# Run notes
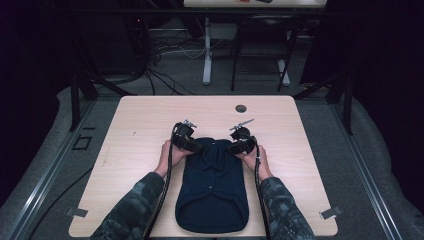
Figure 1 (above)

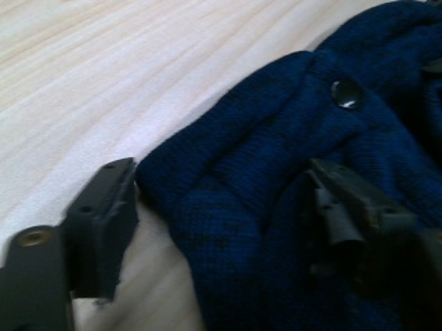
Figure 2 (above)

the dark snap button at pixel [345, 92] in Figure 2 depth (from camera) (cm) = 10.4
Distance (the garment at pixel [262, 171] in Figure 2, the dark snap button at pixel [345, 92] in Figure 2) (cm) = 4.3
